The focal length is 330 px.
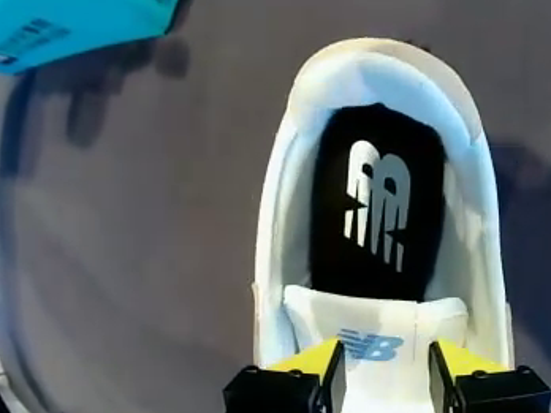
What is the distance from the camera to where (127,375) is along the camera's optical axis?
29.2 cm

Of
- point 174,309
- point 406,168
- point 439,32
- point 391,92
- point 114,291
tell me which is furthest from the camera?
point 114,291

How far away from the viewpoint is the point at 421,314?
0.102m

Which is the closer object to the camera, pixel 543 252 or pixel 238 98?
pixel 543 252

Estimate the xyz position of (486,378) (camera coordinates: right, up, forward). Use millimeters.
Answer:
(54, -48, 68)

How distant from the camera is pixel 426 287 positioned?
0.141 m

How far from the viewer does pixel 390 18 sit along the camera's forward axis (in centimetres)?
17.3

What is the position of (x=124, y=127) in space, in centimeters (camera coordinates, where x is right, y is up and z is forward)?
(-13.2, 6.4, 25.7)

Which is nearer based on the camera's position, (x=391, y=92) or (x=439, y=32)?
(x=391, y=92)

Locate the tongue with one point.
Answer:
[376, 350]

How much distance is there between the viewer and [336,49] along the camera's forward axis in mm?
73

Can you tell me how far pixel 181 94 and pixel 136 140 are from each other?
54 mm

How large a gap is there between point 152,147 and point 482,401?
252 millimetres

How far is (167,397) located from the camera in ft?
0.895

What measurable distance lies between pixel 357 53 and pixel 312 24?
0.479 feet

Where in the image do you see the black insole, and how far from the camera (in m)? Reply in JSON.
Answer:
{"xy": [372, 201], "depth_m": 0.145}

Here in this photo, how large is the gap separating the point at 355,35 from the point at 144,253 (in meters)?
0.220

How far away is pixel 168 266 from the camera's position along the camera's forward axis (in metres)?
0.248

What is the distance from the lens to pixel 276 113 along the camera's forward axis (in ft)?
0.671
